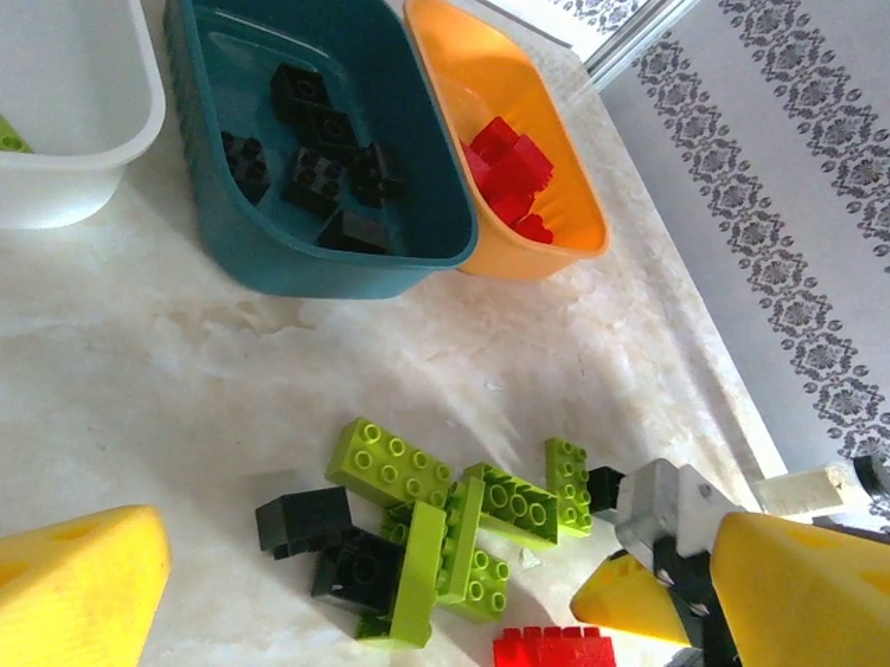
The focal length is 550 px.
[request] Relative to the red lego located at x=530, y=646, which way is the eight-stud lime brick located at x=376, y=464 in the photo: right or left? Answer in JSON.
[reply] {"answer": "left"}
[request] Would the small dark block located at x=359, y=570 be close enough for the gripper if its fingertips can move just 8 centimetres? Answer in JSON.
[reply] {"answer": false}
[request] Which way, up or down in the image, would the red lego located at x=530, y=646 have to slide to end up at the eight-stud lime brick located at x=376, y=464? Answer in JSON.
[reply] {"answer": "up"}
